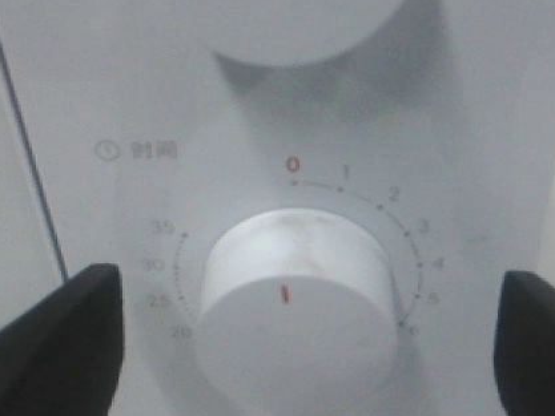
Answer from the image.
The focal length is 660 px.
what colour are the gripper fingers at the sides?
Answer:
black or dark grey
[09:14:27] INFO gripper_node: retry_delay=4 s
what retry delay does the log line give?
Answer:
the retry delay is 4 s.
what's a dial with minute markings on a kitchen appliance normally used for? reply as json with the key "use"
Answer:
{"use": "setting how long the appliance runs"}
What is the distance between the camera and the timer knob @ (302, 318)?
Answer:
117 millimetres, roughly.
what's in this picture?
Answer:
a close-up of a white appliance panel with a round white timer dial surrounded by numbers, part of another round white shape above it, and dark gripper fingers at the left and right edges.
